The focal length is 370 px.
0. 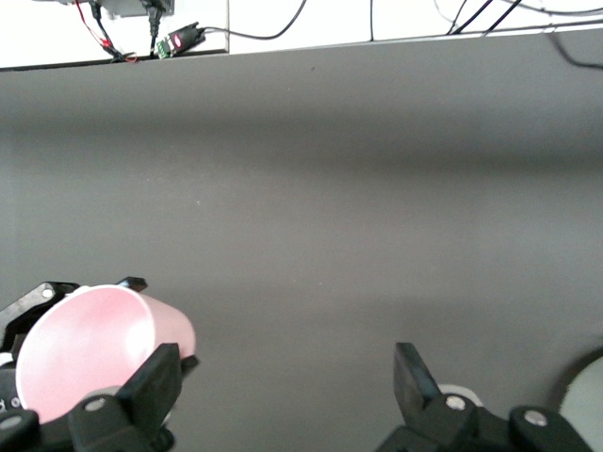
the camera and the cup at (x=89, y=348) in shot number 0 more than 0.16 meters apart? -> Yes
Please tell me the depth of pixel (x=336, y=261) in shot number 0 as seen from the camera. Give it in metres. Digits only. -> 0.577
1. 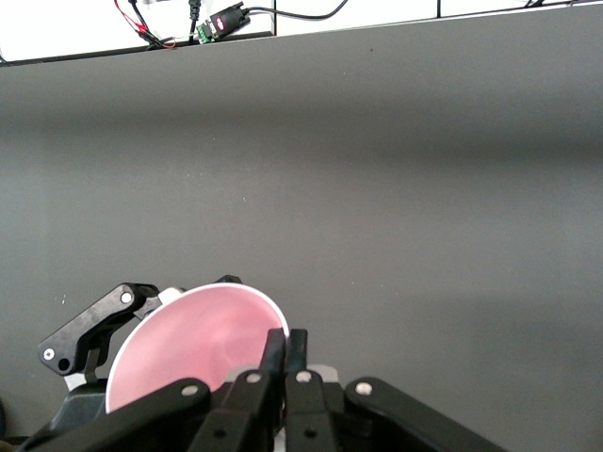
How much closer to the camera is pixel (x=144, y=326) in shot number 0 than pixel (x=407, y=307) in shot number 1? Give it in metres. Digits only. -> 0.236
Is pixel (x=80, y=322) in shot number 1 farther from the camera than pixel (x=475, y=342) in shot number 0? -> No
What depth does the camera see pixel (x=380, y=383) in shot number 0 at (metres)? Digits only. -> 0.571
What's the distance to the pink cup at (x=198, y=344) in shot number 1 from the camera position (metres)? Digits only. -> 0.204
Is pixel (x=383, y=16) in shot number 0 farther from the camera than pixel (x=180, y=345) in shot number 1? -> Yes
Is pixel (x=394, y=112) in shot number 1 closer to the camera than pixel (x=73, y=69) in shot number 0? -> Yes
